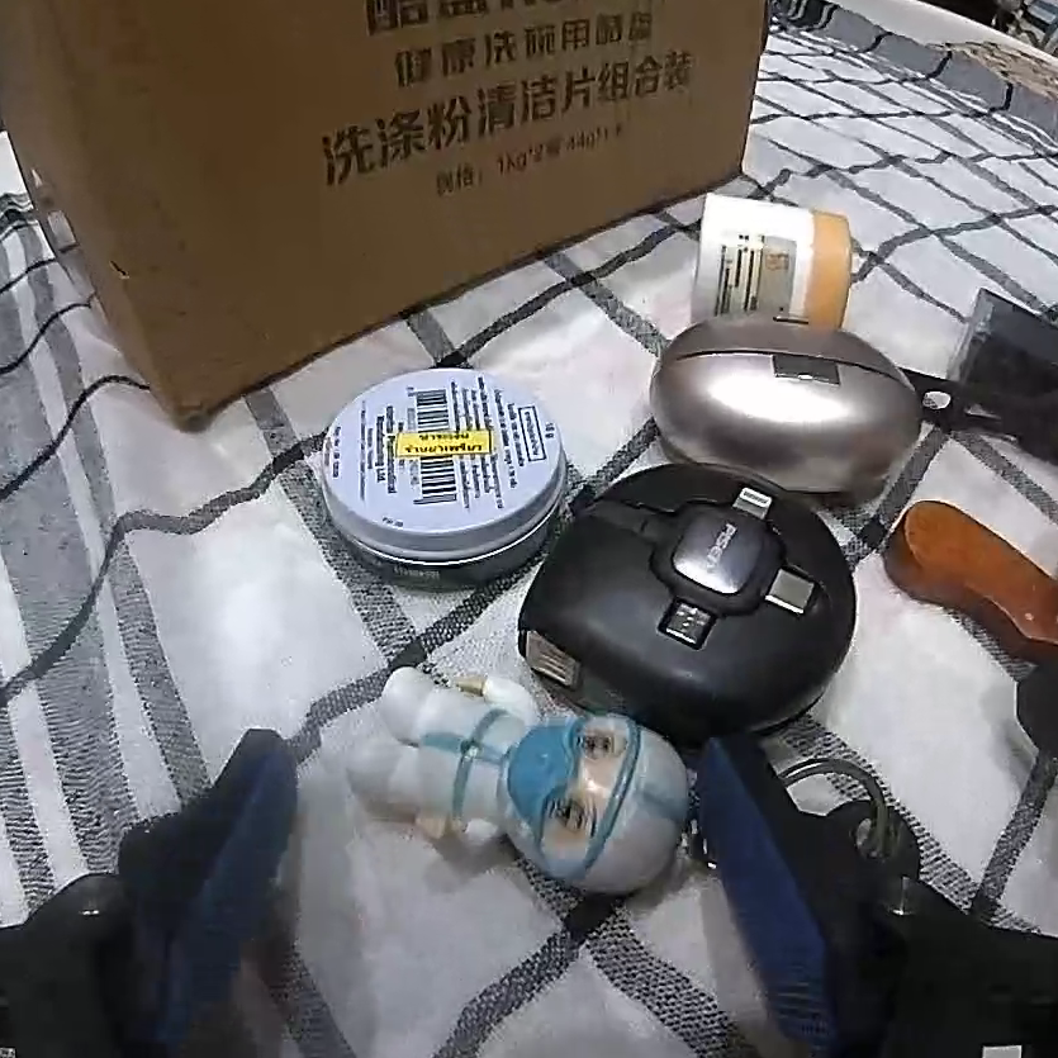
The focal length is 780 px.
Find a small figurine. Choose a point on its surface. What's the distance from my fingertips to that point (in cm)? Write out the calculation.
Where the fingertips would meet: pixel (494, 748), depth ≈ 13.1 cm
Small figurine: pixel (592, 795), depth ≈ 10.1 cm
Ahead = object depth - fingertip depth = 10.1 - 13.1 = -3.0 cm
Right of the fingertips ≈ 1.3 cm
Down from the fingertips ≈ -0.1 cm
Straight-line distance = √(ahead² + right² + down²) = √((-3.0)² + 1.3² + (-0.1)²) = 3.3 cm
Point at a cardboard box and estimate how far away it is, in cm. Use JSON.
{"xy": [331, 46], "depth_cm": 14.0}
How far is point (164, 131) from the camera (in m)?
0.13
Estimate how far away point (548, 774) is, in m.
0.10
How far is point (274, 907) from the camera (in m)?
0.11
